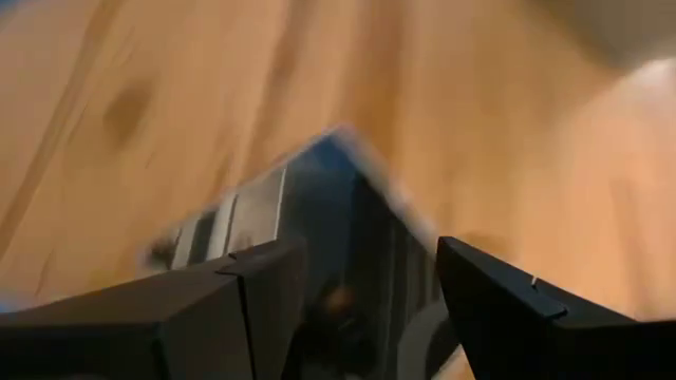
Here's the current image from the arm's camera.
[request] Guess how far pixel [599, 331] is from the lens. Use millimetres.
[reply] 47
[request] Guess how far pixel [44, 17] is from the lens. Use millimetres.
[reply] 178
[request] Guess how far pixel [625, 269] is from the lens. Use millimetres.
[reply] 231
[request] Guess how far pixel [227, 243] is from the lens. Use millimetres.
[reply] 168
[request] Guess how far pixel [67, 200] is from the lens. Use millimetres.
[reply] 156
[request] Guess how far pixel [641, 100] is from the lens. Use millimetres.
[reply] 291
